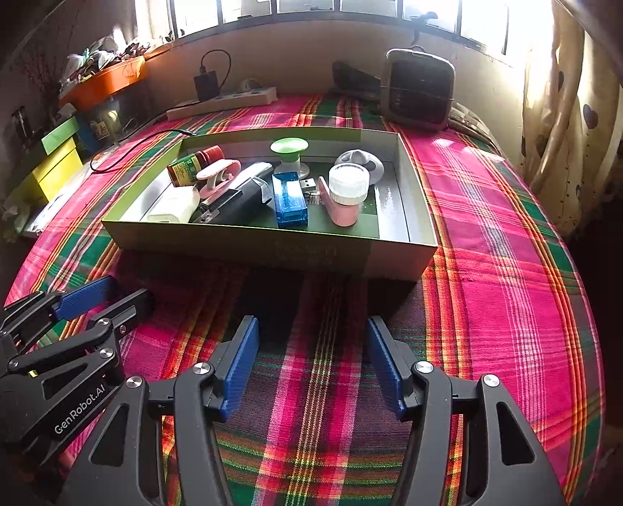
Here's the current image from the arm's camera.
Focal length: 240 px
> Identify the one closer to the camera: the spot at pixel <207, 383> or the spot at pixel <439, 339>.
The spot at pixel <207, 383>.
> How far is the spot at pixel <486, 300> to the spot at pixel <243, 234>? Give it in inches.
Approximately 6 inches.
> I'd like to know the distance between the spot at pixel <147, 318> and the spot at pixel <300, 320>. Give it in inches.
Approximately 4 inches.
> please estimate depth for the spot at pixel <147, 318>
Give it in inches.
Approximately 5 inches.
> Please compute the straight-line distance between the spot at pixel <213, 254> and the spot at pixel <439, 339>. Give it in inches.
Approximately 6 inches.
